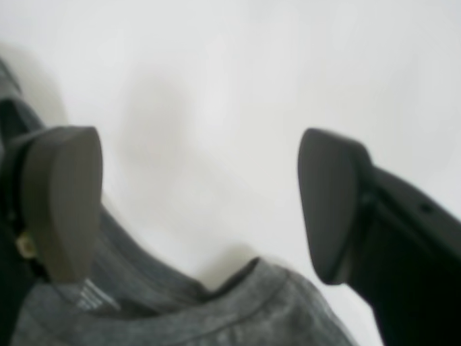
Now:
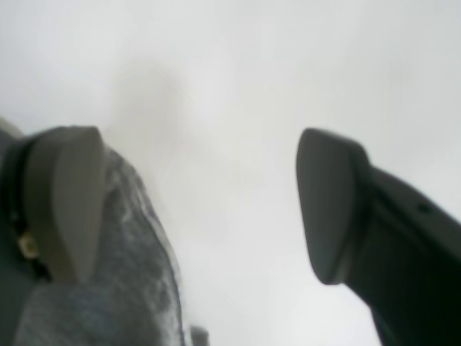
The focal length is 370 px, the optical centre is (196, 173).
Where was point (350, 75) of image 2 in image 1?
[408, 151]
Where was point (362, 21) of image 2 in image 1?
[416, 99]
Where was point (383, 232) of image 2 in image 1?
on the gripper
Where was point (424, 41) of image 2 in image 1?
out of view
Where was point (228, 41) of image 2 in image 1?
[285, 123]
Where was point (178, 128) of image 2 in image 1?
[238, 209]
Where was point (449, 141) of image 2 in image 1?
out of view
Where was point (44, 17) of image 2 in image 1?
[109, 107]
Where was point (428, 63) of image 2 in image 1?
out of view
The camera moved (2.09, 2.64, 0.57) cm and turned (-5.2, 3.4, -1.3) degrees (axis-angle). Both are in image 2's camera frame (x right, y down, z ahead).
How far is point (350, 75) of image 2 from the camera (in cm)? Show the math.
In image 1: (408, 151)
Lens distortion: small
With the camera's turn undone = (408, 151) rotated by (5.2, -3.4, 1.3) degrees = (382, 123)
Disparity in y = 123 - 75 = 48 px
Pixels from centre = 123 - 173 = -50 px
Depth = (focal length * move down - pixels from centre * move ahead) / disparity = (370 * 2.64 - (-50) * 0.57) / 48 = (976.8 - (-28.5)) / 48 = 1005.3 / 48 = 20.9 cm
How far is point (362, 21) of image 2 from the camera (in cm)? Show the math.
In image 1: (416, 99)
Lens distortion: small
With the camera's turn undone = (416, 99) rotated by (5.2, -3.4, 1.3) degrees = (394, 71)
Disparity in y = 71 - 21 = 50 px
Pixels from centre = 71 - 173 = -102 px
Depth = (focal length * move down - pixels from centre * move ahead) / disparity = (370 * 2.64 - (-102) * 0.57) / 50 = (976.8 - (-58.14)) / 50 = 1034.94 / 50 = 20.7 cm
